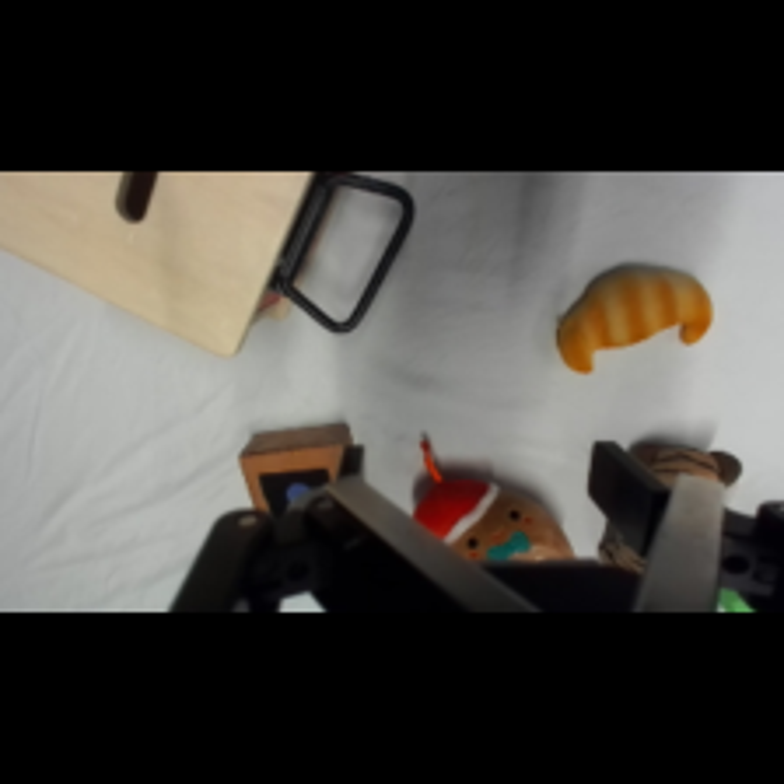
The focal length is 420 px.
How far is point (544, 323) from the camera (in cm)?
33.6
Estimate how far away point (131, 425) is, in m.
0.389
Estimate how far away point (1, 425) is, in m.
0.398
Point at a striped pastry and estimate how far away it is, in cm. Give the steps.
Location: (628, 306)
Opposite edges: (619, 270), (640, 341)
Size in the image = √((640 - 619)² + (341 - 270)²) = 74 px
Real size ≈ 5.4 cm
Depth = focal length × real size / size in the image = 420 × 5.4 / 74 = 30.6 cm
